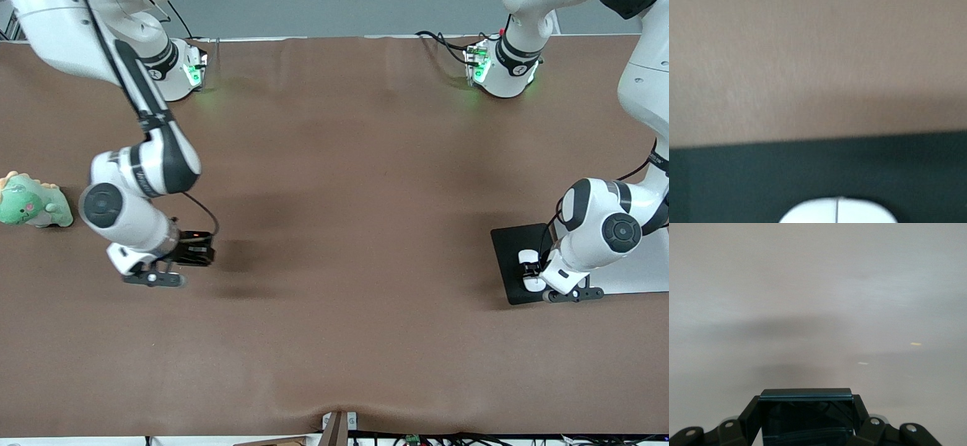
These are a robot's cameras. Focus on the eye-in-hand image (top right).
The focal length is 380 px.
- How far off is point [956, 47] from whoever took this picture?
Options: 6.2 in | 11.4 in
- 6.2 in
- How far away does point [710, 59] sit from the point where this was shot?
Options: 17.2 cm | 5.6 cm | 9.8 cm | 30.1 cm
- 17.2 cm
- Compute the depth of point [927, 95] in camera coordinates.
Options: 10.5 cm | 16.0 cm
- 16.0 cm
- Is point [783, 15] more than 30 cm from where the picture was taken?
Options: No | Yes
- No
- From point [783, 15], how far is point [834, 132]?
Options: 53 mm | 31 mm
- 53 mm
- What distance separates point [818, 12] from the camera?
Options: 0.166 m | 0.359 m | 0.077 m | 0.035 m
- 0.166 m
